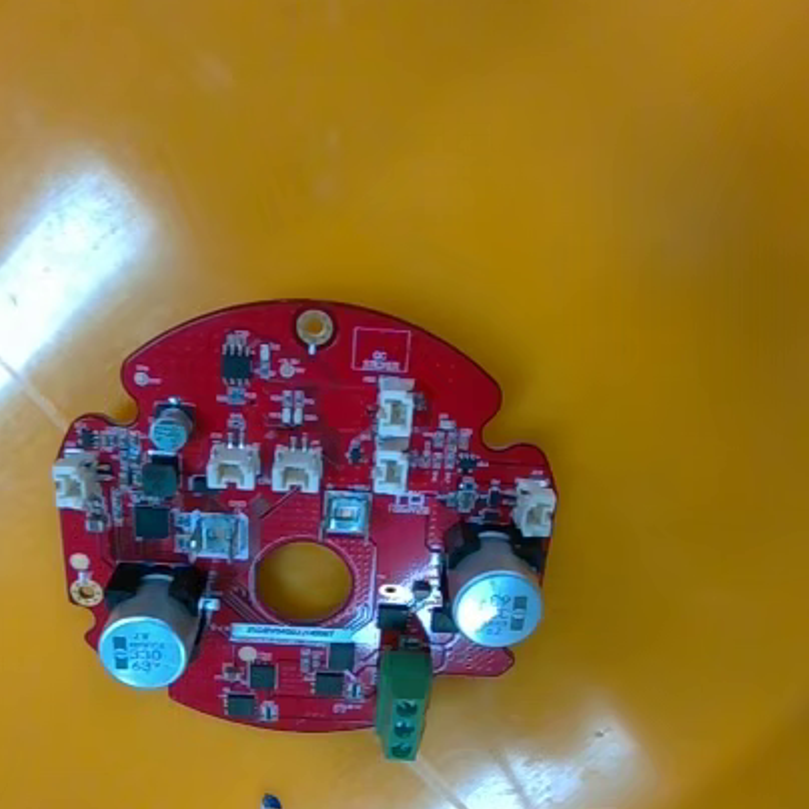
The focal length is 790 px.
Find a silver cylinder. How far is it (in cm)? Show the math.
Position in the image: (151, 639)
Endpoints: (113, 673), (183, 607)
Size in the image = sqrt((183 - 113)^2 + (673 - 607)^2) = 96 px
True size: about 1.7 cm
Distance from the camera = focal length * true size / size in the image = 790 * 1.7 / 96 = 14.0 cm
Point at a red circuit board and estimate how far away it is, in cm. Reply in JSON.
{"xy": [257, 381], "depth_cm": 13.5}
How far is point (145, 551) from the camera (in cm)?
14.7
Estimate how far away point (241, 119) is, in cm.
13.7
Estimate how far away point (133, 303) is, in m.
0.145
